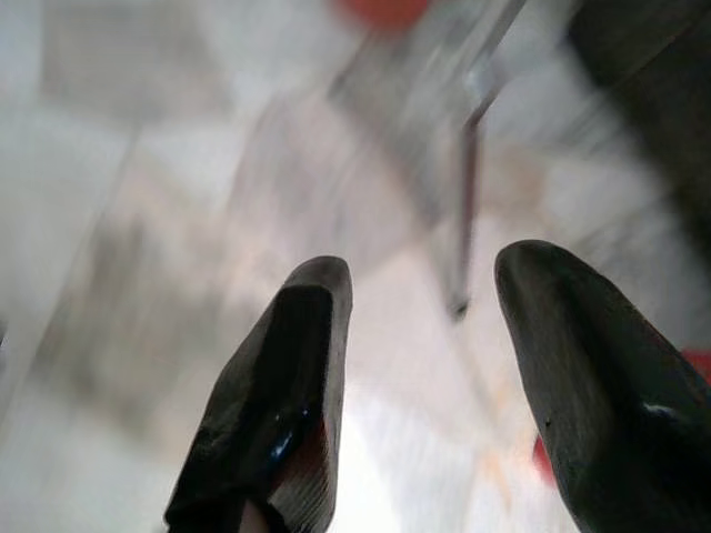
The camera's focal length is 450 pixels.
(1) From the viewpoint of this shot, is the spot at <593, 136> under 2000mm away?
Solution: yep
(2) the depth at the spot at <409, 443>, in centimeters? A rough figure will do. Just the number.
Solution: 65
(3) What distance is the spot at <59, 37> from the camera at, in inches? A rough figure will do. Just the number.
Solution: 32
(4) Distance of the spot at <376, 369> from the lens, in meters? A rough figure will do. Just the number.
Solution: 0.67
